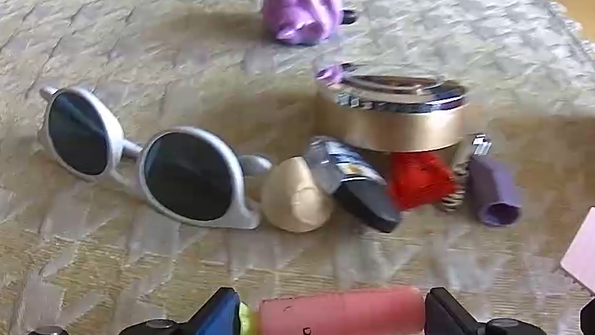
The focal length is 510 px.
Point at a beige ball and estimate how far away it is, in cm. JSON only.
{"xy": [295, 203], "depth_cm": 20.1}
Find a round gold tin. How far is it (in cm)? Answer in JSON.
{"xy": [390, 116], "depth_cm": 22.4}
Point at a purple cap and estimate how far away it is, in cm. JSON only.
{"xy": [497, 191], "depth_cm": 22.7}
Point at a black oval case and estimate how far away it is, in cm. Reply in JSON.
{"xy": [353, 183], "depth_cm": 20.6}
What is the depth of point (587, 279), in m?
0.16
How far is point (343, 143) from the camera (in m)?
0.23
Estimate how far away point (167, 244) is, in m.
0.20
